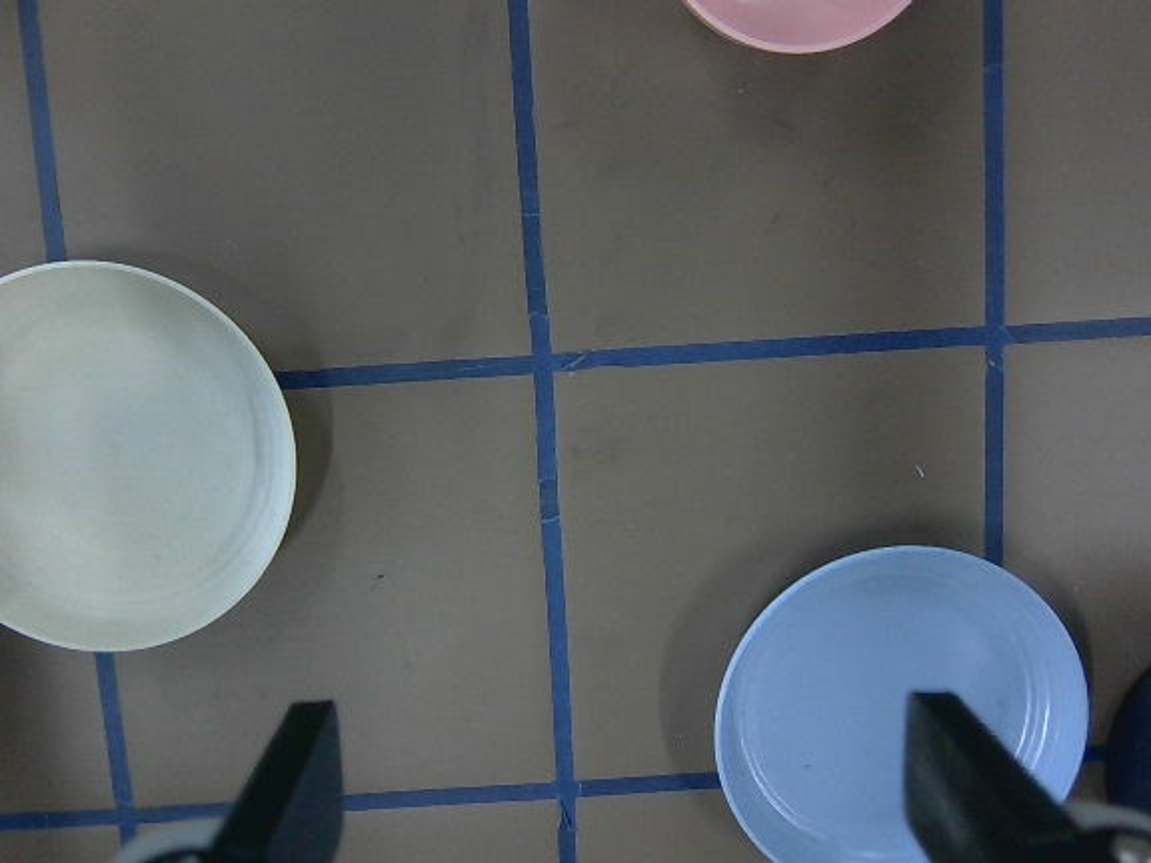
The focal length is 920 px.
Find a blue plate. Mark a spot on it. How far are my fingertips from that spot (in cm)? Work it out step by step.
Where the fingertips would meet: at (618, 724), depth ≈ 16.0 cm
Blue plate: at (884, 624), depth ≈ 50.3 cm
Ahead = object depth − fingertip depth = 50.3 − 16.0 = 34.3 cm
Right of the fingertips ≈ 16.8 cm
Down from the fingertips ≈ 7.5 cm
Straight-line distance = √(ahead² + right² + down²) = √(34.3² + 16.8² + 7.5²) = 38.9 cm
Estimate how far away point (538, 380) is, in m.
0.488
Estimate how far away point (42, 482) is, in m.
0.486
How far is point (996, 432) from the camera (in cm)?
49.5
